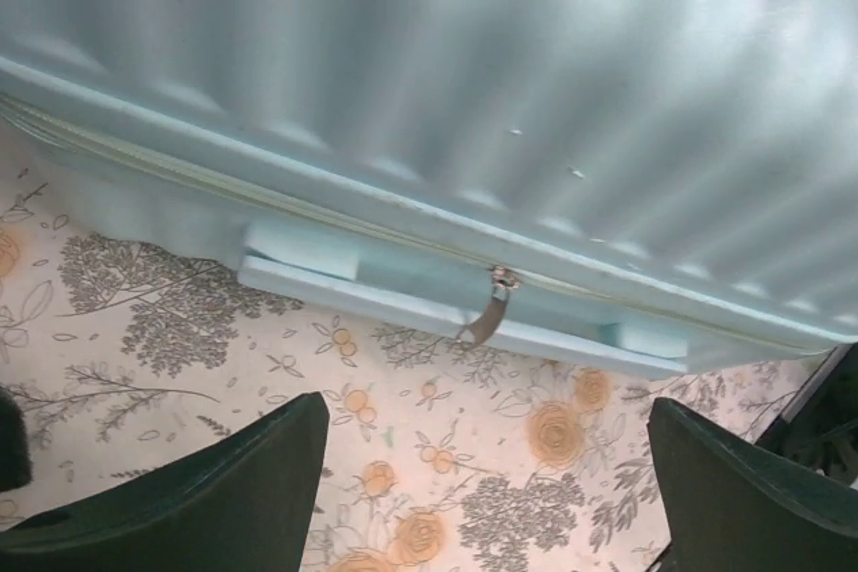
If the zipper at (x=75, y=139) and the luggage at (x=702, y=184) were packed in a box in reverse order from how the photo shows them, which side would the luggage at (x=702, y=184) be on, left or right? left
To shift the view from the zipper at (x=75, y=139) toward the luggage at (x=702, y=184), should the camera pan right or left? right
